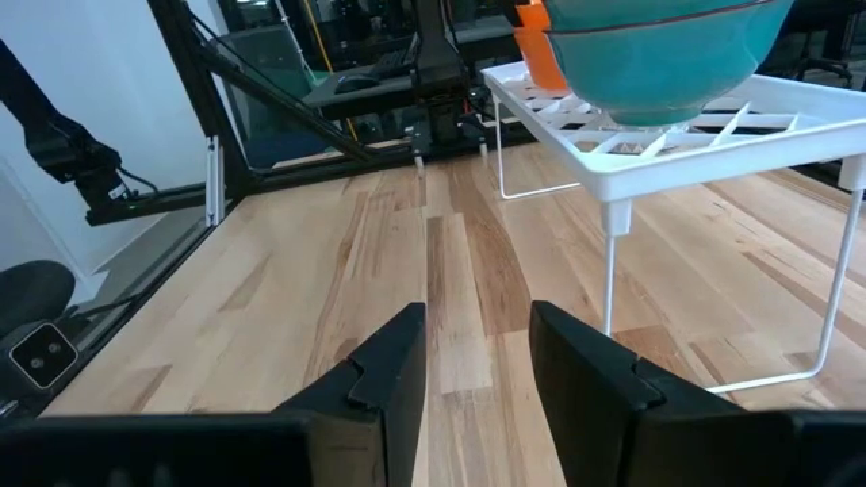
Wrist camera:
In the tool frame, the orange bowl at (533, 42) is offset from the fingertips by 6.7 cm to the right, 8.6 cm up and 30.4 cm forward.
